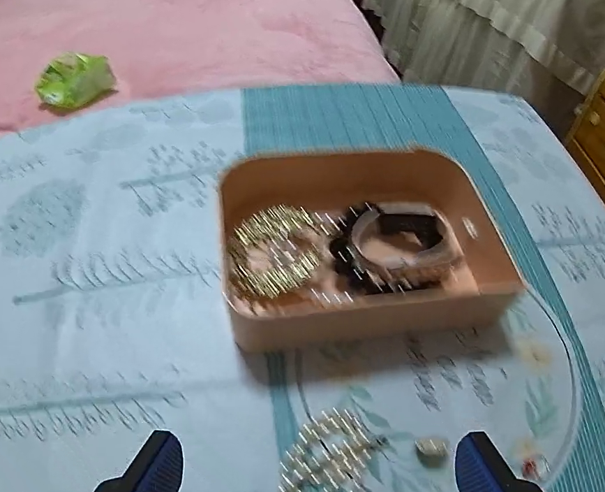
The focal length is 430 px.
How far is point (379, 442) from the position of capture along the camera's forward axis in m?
0.217

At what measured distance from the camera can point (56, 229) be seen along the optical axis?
1.002 feet

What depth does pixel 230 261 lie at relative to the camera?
0.282m

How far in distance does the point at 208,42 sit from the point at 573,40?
2.863 ft

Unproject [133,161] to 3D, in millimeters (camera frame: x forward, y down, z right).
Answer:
(356, -79, -148)

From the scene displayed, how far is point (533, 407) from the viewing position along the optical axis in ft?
0.768

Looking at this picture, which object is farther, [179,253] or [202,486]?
[179,253]

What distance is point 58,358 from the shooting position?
0.237 m

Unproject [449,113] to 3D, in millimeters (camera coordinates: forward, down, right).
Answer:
(437, -150, 157)

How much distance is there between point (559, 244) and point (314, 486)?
0.287m

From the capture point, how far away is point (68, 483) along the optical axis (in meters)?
0.188

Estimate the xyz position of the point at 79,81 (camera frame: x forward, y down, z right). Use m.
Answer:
(0.596, -0.282, -0.356)

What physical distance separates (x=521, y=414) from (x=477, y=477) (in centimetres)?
18.2

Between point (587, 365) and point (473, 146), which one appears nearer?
point (587, 365)

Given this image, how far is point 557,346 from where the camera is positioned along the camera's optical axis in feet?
0.869

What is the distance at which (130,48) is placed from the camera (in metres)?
0.781

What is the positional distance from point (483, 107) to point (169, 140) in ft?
1.143

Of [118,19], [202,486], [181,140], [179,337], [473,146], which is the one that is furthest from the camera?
[118,19]

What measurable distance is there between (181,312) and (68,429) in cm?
10.3

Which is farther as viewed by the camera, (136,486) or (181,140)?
(181,140)

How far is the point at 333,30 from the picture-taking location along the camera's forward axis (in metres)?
0.837

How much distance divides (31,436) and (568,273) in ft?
1.351

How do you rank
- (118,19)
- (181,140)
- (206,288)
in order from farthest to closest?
(118,19)
(181,140)
(206,288)
